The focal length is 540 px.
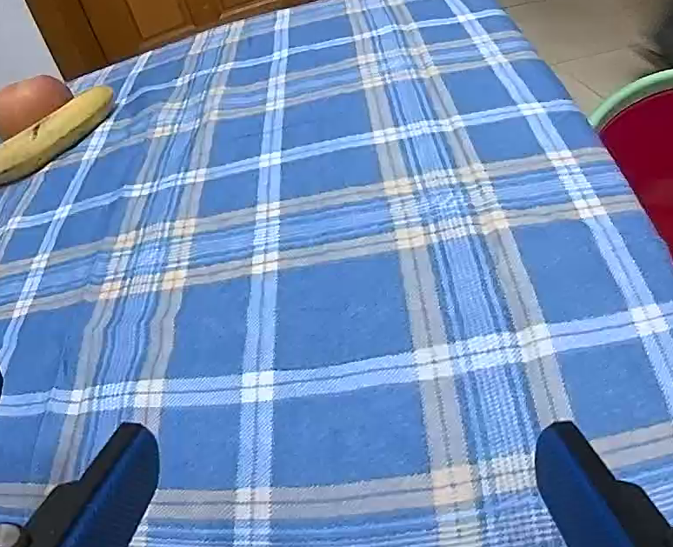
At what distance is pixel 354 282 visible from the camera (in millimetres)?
226

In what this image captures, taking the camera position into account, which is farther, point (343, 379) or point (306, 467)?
point (343, 379)

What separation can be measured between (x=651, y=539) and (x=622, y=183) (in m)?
0.205

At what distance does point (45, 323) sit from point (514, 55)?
0.333 m

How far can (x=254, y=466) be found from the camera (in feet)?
0.586

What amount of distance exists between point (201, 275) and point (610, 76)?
4.791 ft

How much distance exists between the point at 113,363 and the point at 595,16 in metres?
1.955

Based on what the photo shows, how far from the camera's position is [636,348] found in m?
0.172

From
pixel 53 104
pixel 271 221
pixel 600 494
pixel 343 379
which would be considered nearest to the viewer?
pixel 600 494

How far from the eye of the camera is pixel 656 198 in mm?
382

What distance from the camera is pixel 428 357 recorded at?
19.3 cm

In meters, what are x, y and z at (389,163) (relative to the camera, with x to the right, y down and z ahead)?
(0.028, -0.058, 0.276)

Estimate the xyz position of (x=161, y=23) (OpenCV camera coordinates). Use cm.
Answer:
(-62.2, -88.9, 167.5)

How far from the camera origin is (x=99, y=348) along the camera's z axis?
233 millimetres

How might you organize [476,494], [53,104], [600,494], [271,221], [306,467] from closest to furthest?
1. [600,494]
2. [476,494]
3. [306,467]
4. [271,221]
5. [53,104]

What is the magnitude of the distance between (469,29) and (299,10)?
0.188m

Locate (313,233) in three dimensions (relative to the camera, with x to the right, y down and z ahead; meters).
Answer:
(-0.011, -0.019, 0.252)

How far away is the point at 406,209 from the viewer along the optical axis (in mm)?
249

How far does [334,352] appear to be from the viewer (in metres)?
0.204

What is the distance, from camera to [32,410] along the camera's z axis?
0.708ft

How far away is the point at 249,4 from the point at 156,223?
1703 mm

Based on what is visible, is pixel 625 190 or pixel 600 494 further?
pixel 625 190
